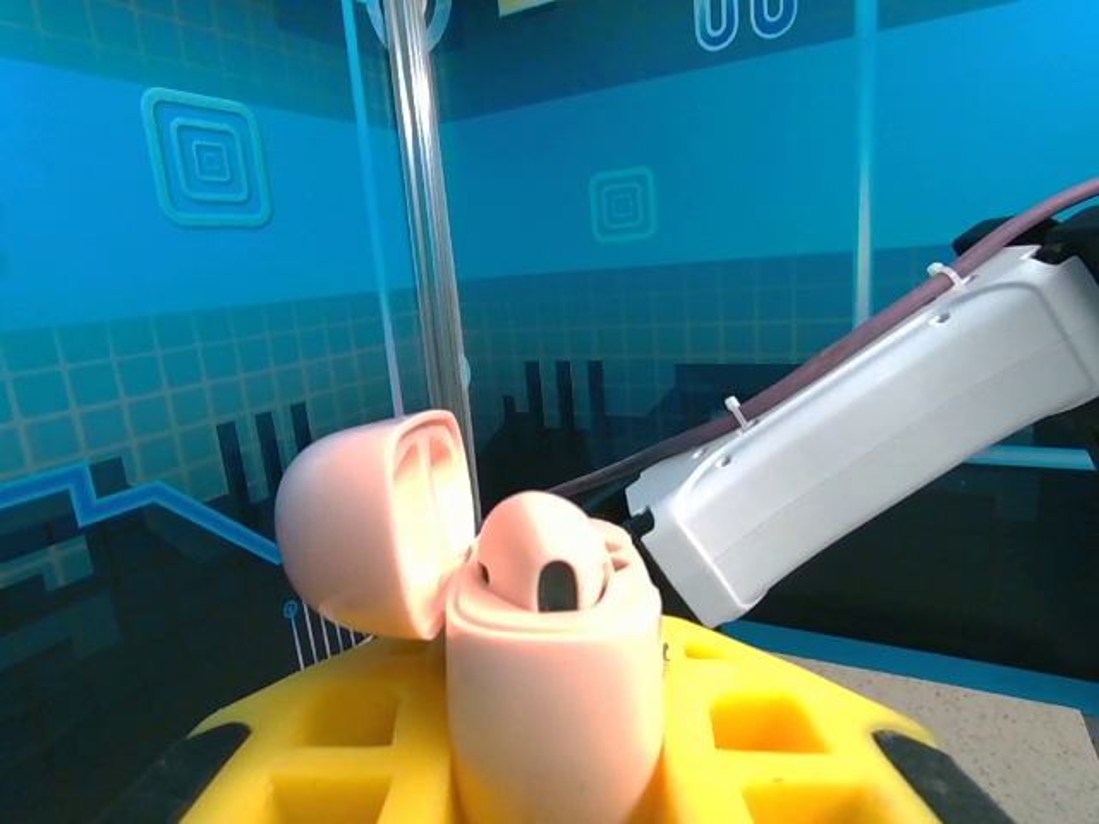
the earbud at 543,558 distance to camera ... 6.3 cm
breadth of the earbud at 543,558 ... 1.3 cm
